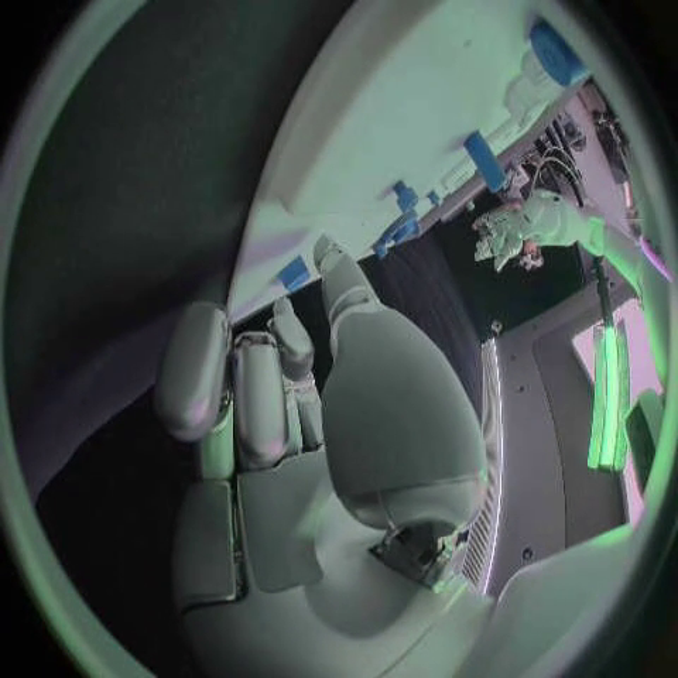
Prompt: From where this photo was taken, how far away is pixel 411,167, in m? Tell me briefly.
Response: I'd estimate 0.091m.

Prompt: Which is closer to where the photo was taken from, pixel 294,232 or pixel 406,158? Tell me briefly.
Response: Pixel 406,158 sits closer.

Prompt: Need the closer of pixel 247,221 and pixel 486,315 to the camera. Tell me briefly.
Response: Pixel 247,221 sits closer.

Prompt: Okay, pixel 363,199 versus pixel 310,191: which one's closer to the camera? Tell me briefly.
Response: The nearer one is pixel 310,191.

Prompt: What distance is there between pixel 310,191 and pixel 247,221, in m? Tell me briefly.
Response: They're about 0.037m apart.

